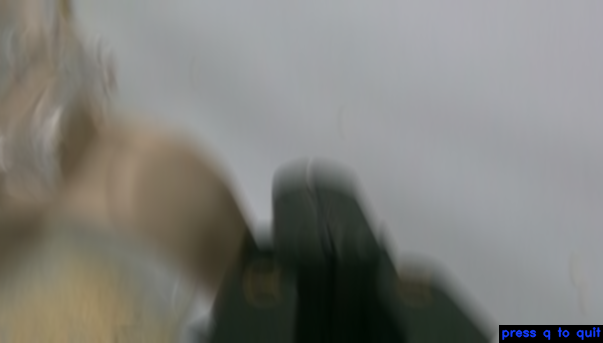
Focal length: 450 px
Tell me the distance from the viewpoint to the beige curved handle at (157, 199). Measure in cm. 5.8 centimeters
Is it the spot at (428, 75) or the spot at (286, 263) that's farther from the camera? The spot at (428, 75)
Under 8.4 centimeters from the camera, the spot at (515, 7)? No
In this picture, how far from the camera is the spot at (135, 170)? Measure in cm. 6.2 centimeters
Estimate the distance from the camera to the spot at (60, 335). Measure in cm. 13.8 centimeters
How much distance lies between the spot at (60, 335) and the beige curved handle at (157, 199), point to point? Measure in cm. 11.1 centimeters
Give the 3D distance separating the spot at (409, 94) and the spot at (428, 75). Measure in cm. 1.3 centimeters
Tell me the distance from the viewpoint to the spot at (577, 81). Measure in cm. 17.8 centimeters
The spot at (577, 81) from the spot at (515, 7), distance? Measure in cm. 4.8 centimeters
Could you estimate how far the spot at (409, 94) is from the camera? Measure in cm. 18.3 centimeters
